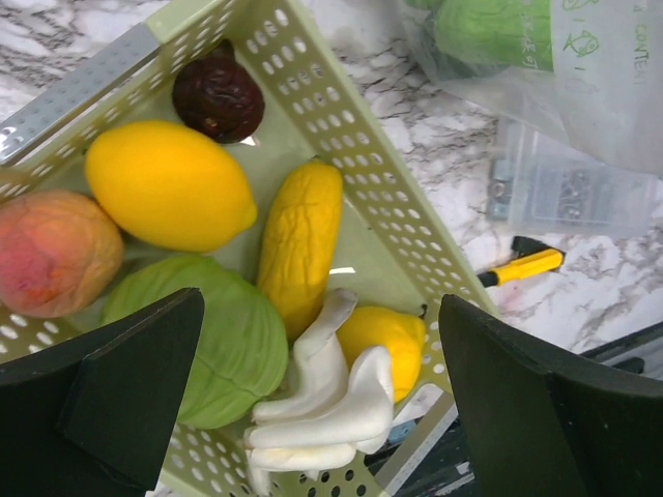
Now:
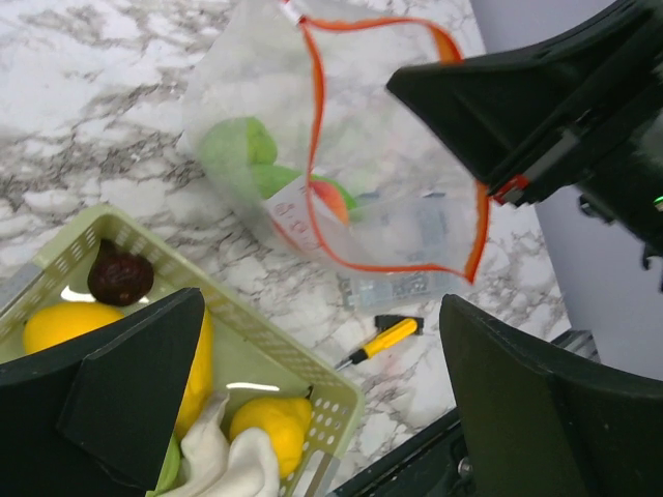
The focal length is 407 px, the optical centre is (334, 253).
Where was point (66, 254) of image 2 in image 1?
[192, 32]
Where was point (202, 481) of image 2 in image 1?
[316, 399]
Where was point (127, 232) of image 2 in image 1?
[280, 24]
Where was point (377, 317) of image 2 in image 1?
[517, 238]
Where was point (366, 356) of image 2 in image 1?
[496, 282]
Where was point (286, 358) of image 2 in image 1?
[418, 263]
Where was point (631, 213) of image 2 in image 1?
moved
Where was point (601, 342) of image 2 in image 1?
out of view
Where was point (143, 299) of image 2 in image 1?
[261, 140]
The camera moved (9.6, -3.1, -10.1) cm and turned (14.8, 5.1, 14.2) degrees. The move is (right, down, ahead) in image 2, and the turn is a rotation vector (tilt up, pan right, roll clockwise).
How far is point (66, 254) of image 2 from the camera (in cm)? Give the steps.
Match in image 1: (192, 32)
Lens distortion: small
With the camera's turn undone = (192, 32) rotated by (-14.8, -5.1, -14.2) degrees = (129, 189)
Disparity in y = 189 - 254 = -65 px
Pixels from centre = 189 - 253 = -64 px
Depth = (focal length * move down - pixels from centre * move ahead) / disparity = (407 * (-3.1) - (-64) * (-10.1)) / (-65) = (-1261.7 - 646.4) / (-65) = -1908.1 / (-65) = 29.4 cm
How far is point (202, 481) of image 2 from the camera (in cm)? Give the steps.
Match in image 1: (316, 399)
Lens distortion: small
With the camera's turn undone = (316, 399) rotated by (-14.8, -5.1, -14.2) degrees = (331, 538)
Disparity in x = 331 - 202 = 129 px
Pixels from centre = 331 - 334 = -3 px
Depth = (focal length * move right - pixels from centre * move ahead) / disparity = (407 * 9.6 - (-3) * (-10.1)) / 129 = (3907.2 - 30.3) / 129 = 3876.9 / 129 = 30.1 cm
